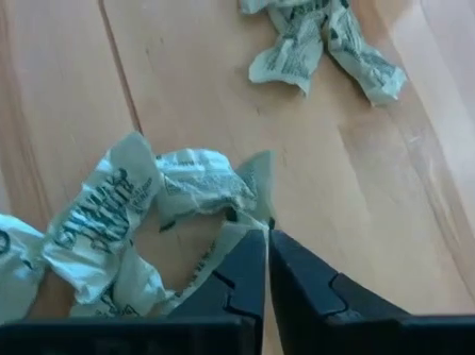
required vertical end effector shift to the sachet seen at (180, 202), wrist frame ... Up by 1.2 centimeters
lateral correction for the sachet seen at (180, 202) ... Left
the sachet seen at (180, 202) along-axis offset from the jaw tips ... 1.0 centimeters
